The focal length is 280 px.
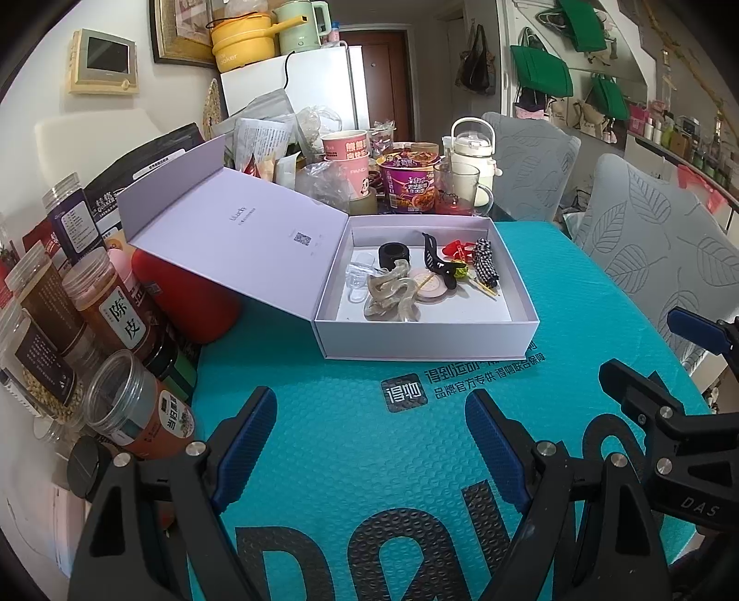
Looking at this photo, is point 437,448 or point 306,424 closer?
point 437,448

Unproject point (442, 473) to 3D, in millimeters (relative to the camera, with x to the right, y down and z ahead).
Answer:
(63, 135, 205)

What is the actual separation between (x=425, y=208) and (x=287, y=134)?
1.076ft

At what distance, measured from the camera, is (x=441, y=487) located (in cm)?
19.7

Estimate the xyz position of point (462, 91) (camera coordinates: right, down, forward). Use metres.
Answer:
(0.892, -2.082, 1.961)

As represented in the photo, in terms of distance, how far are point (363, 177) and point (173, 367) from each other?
1.467 feet

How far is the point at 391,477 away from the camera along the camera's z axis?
0.21 m

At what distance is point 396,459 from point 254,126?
620 millimetres

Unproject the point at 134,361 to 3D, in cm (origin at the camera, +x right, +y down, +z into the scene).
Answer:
(-20.2, 4.2, 18.1)

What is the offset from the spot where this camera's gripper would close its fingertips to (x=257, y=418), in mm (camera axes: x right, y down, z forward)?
(-40, 4, -37)

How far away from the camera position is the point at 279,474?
215 mm

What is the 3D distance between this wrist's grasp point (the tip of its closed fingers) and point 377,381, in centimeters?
15.3

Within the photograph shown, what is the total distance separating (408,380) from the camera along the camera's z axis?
0.908 ft

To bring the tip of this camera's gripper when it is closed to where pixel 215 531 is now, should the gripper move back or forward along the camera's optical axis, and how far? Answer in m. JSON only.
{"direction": "back", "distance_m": 0.089}

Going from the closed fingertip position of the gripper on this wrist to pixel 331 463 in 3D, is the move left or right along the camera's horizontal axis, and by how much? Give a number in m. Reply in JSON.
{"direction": "left", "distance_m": 0.031}

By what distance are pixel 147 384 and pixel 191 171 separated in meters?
0.27

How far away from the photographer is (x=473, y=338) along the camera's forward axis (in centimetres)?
26.1

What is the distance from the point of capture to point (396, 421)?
0.25m

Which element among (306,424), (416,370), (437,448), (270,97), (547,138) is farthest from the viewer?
(547,138)

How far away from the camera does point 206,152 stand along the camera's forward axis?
0.985ft

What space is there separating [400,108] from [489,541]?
4.21m

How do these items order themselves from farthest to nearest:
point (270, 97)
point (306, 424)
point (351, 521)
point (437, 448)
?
point (270, 97) > point (306, 424) > point (437, 448) > point (351, 521)

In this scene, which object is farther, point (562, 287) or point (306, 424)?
point (562, 287)

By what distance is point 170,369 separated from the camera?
250 mm

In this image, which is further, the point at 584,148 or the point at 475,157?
the point at 584,148

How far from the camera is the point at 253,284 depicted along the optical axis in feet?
0.85

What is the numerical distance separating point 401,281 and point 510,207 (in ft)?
2.12
